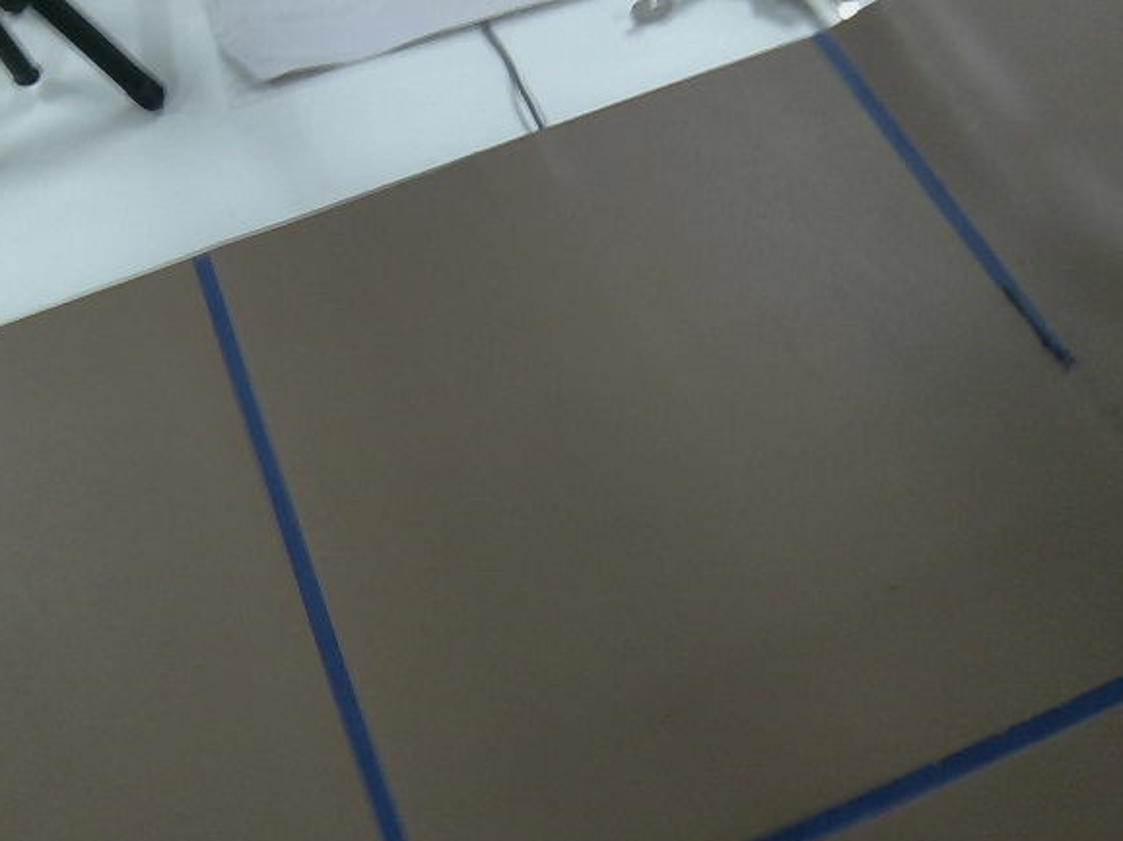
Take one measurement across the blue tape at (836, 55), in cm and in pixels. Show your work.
Physical size ≈ 25.1 cm
Opposite edges: (819, 33), (1069, 365)
Size in pixels = √((1069 − 819)² + (365 − 33)²) = 416 px
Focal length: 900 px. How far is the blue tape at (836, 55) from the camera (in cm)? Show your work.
Depth = focal length × physical size / size in pixels = 900 × 25.1 / 416 = 54.3 cm
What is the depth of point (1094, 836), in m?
0.39
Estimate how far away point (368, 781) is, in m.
0.42
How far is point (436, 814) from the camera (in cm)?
41.1
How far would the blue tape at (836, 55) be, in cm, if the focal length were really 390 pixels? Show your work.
Depth = focal length × physical size / size in pixels = 390 × 25.1 / 416 = 23.5 cm
